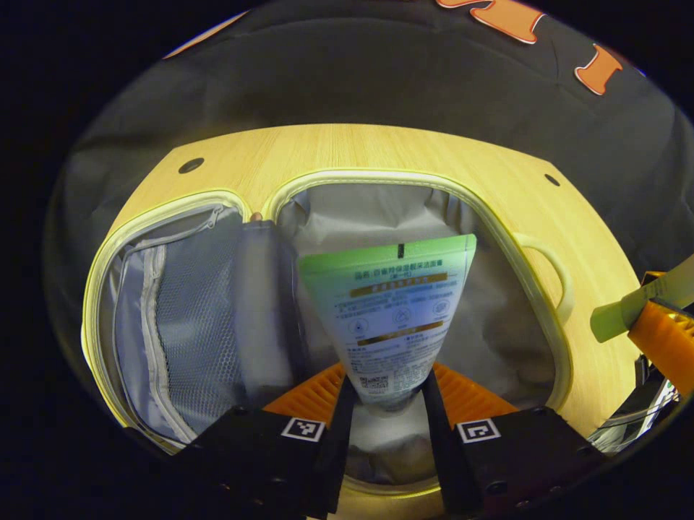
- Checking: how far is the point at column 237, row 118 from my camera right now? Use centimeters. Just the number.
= 39.2
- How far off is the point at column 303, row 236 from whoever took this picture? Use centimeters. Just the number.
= 25.7
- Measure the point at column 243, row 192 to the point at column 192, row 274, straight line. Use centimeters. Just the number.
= 18.5
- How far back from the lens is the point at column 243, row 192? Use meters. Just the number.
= 0.318
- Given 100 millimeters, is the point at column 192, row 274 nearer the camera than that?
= No
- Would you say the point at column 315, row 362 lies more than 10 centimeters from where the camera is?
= Yes
